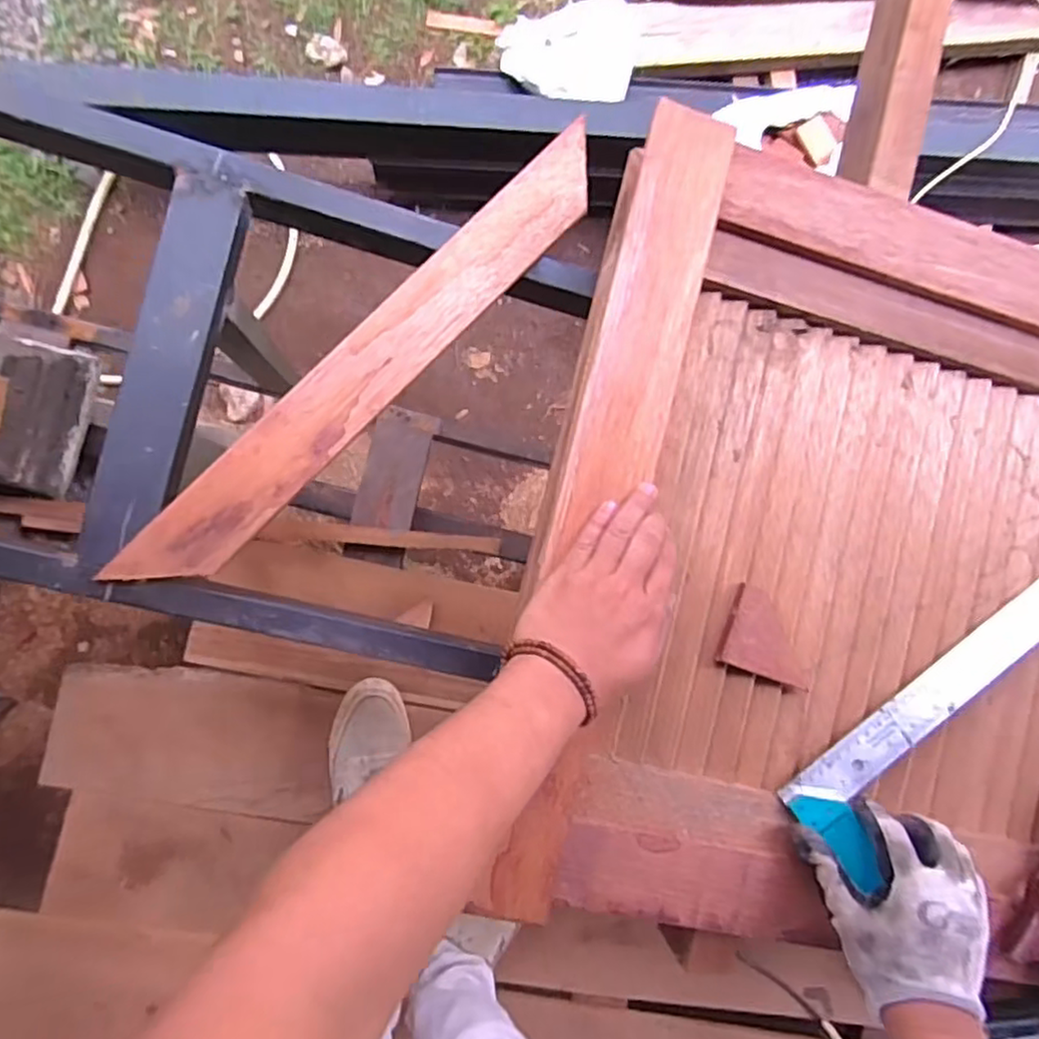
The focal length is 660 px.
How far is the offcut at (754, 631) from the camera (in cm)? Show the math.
Edge pixels: (715, 651), (806, 687)
Actual size: about 7.8 cm
Size in the image = sqrt((806 - 715)^2 + (687 - 651)^2) = 98 px
Distance = focal length * actual size / size in the image = 660 * 7.8 / 98 = 52.5 cm
